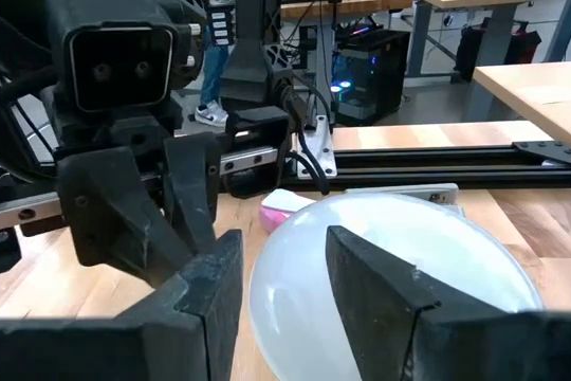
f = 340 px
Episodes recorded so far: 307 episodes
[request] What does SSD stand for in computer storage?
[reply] Solid-state drive
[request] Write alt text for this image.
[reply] Robot gripper fingers near a white plate above a wooden workbench, with a second robot arm alongside.
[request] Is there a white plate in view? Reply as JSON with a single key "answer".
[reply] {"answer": "yes"}
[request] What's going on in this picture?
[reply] A wrist camera looks past dark gripper fingers at a white plate over a wooden table, with another robot arm at left and a lab-like room behind.
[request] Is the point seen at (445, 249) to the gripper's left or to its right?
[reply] right
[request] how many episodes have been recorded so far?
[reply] 307 episodes
